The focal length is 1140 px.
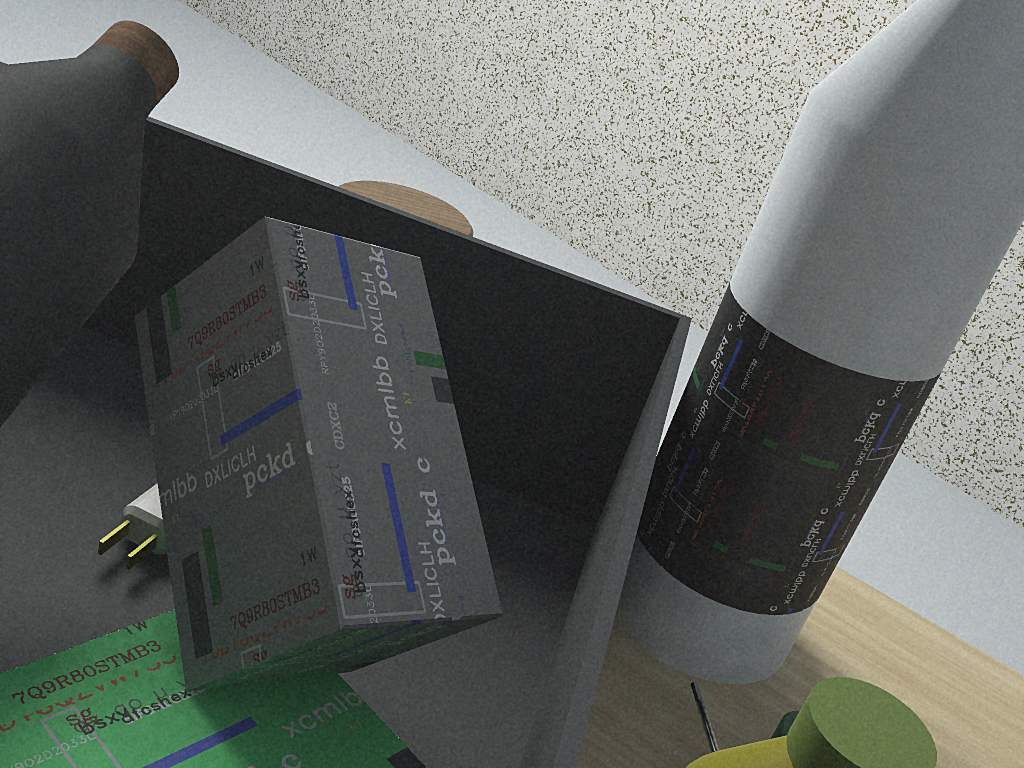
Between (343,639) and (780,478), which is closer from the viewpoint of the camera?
(343,639)

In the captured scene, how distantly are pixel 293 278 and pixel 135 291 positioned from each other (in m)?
0.251

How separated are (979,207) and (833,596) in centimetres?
24.7

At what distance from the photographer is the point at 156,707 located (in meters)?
0.332

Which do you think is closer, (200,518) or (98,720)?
(98,720)

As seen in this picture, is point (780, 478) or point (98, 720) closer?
point (98, 720)

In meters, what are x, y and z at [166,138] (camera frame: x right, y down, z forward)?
(-0.157, -0.112, 0.517)

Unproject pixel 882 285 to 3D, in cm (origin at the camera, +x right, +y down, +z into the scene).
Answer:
(12.8, -3.4, 39.3)

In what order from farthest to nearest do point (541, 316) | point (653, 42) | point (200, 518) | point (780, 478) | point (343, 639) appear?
point (653, 42), point (541, 316), point (780, 478), point (200, 518), point (343, 639)

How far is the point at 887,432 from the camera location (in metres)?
0.427

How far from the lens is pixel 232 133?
3.334m

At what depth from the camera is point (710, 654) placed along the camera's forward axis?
0.475 meters

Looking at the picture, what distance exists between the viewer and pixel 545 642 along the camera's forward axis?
1.539ft

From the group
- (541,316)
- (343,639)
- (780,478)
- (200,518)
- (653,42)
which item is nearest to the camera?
(343,639)

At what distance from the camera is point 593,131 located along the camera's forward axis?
10.499 feet

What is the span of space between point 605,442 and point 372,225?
0.146 m

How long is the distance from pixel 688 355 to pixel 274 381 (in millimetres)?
2640

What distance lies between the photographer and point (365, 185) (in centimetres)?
59.2

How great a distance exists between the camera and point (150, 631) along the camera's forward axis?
1.168ft

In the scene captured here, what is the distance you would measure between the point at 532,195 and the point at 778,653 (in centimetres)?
298.4

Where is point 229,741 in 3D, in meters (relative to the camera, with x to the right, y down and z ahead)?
(-0.082, 0.103, 0.329)

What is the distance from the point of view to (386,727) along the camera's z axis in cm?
35.0

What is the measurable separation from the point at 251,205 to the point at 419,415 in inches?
8.33
